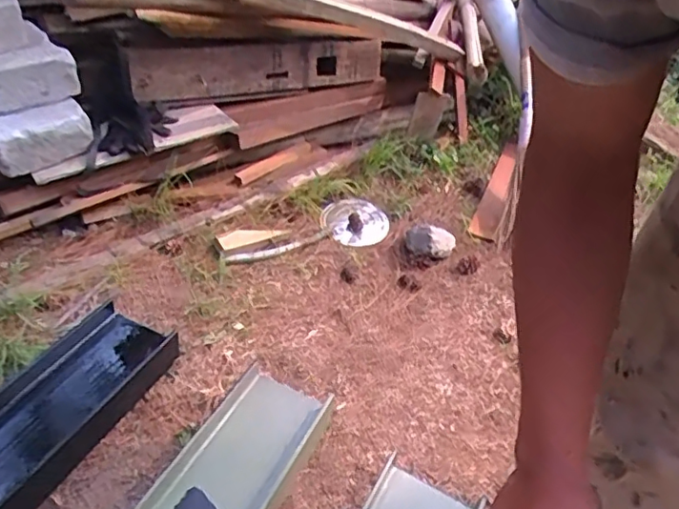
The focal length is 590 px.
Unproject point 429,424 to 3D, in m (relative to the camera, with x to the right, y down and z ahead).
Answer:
(0.169, 0.319, 1.107)

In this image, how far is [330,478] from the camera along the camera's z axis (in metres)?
0.993

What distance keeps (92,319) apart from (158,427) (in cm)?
21.9

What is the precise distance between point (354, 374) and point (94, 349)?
0.484 meters

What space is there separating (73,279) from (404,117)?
1219 mm

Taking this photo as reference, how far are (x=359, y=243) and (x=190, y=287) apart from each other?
449mm

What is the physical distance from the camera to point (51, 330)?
1.151 m

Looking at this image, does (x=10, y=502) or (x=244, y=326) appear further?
(x=244, y=326)

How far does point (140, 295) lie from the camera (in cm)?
125.7

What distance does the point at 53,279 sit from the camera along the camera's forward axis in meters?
1.242

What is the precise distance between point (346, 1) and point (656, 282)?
1503 millimetres

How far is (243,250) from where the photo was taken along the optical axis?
1400 millimetres

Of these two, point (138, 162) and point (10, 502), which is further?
point (138, 162)

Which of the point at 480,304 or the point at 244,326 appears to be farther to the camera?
the point at 480,304

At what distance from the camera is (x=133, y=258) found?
1339mm

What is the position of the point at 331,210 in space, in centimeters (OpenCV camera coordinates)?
(-2.2, -12.0, 159.3)

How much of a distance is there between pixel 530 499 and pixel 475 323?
2.893 feet

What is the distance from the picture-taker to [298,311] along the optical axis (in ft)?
4.262

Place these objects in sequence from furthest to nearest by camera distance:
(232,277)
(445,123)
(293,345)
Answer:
(445,123), (232,277), (293,345)

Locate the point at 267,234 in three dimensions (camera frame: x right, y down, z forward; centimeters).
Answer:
(-17.9, -5.1, 146.4)

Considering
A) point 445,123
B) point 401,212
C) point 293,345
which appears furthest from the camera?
point 445,123

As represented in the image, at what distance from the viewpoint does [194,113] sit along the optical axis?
1.519 m

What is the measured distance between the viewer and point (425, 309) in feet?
4.409
